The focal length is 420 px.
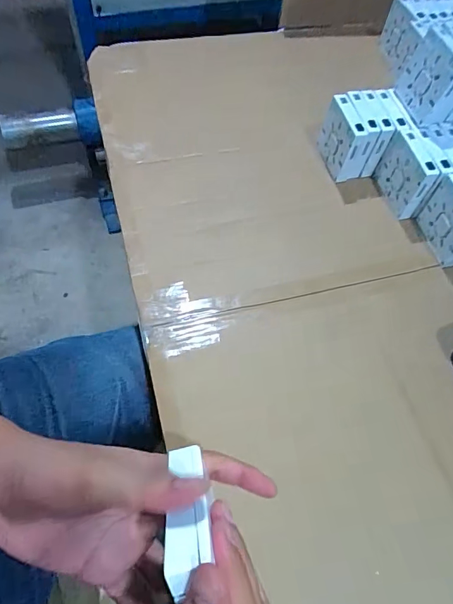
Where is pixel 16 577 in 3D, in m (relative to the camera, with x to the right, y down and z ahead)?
(-0.161, 0.211, 0.319)

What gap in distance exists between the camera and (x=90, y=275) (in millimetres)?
1382

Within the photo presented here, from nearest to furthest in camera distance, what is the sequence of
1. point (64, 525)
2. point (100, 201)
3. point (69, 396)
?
point (64, 525) → point (69, 396) → point (100, 201)

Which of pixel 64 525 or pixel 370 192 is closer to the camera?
pixel 64 525

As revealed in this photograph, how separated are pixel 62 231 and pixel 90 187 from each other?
210 millimetres

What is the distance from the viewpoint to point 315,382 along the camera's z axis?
1.626ft

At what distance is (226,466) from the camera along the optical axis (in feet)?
0.946

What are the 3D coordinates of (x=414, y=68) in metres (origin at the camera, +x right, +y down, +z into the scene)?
(0.250, -0.311, 0.553)

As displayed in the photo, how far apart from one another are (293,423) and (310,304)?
0.467 ft

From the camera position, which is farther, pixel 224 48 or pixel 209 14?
pixel 209 14

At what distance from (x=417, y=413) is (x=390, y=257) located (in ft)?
0.674

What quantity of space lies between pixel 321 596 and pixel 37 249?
1.347 metres

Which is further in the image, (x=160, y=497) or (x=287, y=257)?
(x=287, y=257)

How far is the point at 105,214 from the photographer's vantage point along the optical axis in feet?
4.910

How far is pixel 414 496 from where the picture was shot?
452 millimetres

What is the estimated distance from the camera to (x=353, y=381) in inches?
19.43

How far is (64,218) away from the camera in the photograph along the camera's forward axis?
149.4cm

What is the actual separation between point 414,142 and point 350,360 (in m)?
0.306

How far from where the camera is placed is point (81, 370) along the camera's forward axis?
0.449 meters

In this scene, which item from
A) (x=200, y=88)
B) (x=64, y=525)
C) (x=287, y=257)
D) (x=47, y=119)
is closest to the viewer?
(x=64, y=525)

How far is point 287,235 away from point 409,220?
0.181 m

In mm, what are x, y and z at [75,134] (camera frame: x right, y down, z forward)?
(-508, -564, 1401)

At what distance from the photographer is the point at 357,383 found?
49.4 cm
